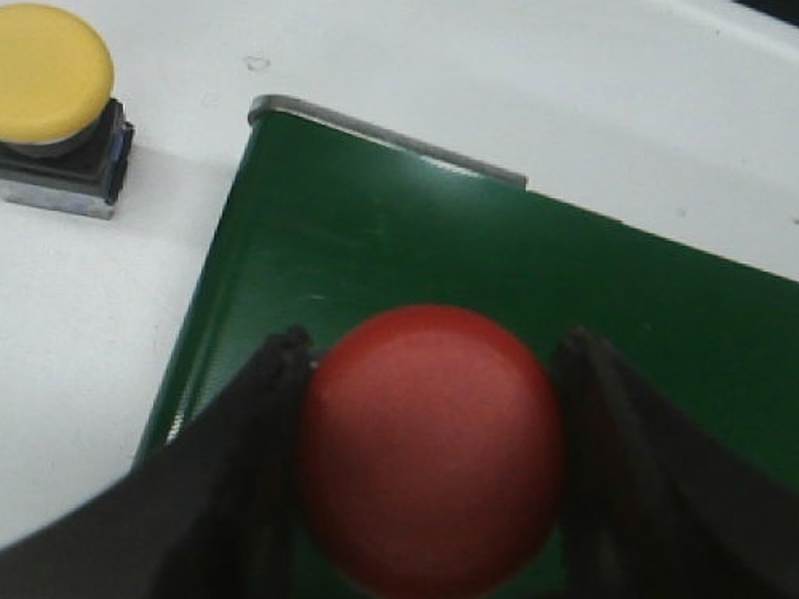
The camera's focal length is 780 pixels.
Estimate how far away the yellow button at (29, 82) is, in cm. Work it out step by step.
Real size ≈ 3.7 cm
Edge pixels: (29, 3), (29, 142)
Size in the image = 142 − 3 = 139 px
Distance = focal length × real size / size in the image = 780 × 3.7 / 139 = 20.8 cm
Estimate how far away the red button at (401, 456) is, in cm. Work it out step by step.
Real size ≈ 3.6 cm
Edge pixels: (299, 456), (563, 456)
Size in the image = 563 − 299 = 264 px
Distance = focal length × real size / size in the image = 780 × 3.6 / 264 = 10.6 cm
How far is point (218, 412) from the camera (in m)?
0.094
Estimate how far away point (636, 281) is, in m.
0.229
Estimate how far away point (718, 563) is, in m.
0.069
